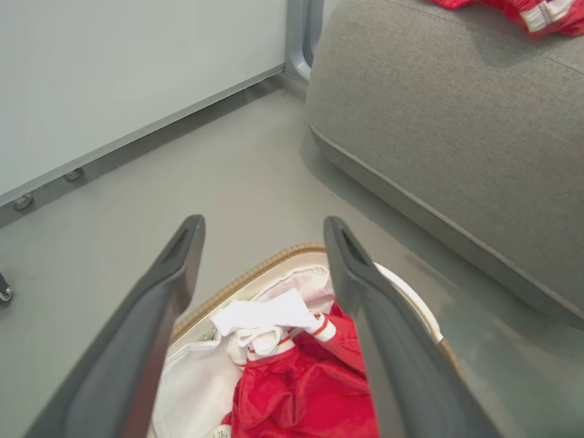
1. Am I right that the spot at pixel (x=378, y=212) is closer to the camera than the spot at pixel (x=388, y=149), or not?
no
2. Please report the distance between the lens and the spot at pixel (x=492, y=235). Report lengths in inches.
15.7 inches
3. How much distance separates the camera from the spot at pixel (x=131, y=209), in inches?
21.1 inches
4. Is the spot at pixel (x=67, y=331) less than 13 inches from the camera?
no
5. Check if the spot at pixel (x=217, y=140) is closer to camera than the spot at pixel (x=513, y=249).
no
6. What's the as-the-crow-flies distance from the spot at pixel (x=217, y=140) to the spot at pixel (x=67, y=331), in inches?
18.3 inches
